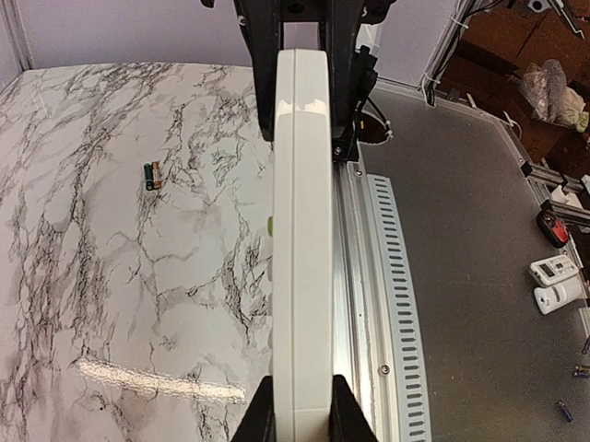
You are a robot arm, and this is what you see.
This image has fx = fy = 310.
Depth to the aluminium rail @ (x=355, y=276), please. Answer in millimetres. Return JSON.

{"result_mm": 357}

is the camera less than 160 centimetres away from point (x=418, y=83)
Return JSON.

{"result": true}

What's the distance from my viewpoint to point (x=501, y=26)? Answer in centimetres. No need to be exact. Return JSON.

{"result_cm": 138}

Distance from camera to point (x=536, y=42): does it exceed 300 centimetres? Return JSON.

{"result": false}

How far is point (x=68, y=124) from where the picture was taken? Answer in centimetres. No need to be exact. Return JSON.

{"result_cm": 41}

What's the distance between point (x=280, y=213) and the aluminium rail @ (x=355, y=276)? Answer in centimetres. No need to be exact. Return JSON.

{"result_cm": 29}

